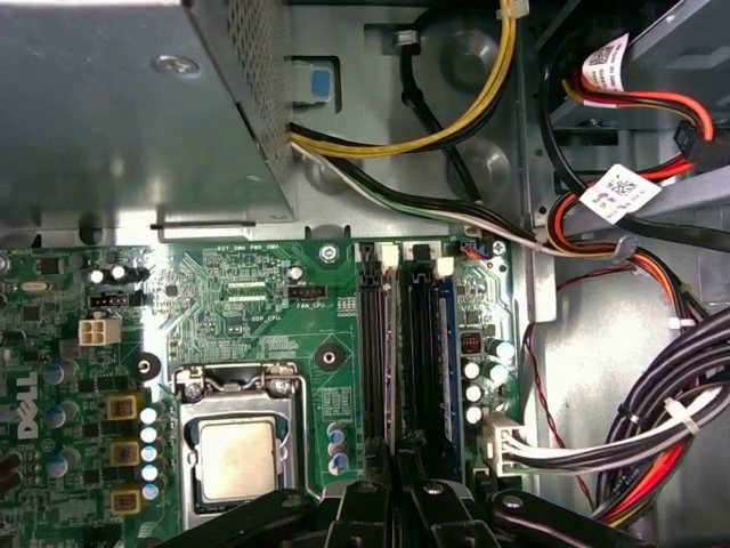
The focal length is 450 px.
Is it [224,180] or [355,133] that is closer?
[224,180]

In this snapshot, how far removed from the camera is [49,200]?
138 millimetres

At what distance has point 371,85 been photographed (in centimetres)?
20.5

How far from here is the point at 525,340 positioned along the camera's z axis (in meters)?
0.204

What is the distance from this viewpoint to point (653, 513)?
0.144m

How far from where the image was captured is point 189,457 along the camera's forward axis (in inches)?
7.01

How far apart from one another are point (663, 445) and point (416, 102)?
0.163 metres

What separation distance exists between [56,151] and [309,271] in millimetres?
107

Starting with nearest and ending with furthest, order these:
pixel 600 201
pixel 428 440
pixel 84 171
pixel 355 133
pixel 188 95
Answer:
pixel 188 95 → pixel 84 171 → pixel 600 201 → pixel 428 440 → pixel 355 133

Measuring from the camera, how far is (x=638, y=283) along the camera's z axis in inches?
8.54

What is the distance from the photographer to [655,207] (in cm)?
12.4

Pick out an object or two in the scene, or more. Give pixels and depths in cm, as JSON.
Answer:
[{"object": "processor socket", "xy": [237, 458], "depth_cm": 17.9}]

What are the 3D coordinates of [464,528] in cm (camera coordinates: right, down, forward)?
(1.9, 4.7, 8.6)

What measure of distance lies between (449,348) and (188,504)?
0.120m

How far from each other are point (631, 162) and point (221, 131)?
19.5 cm

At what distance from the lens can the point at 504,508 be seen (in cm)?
9.5

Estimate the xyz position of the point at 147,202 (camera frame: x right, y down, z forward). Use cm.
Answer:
(-7.1, -2.6, 14.9)

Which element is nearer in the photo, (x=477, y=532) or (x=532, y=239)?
(x=477, y=532)
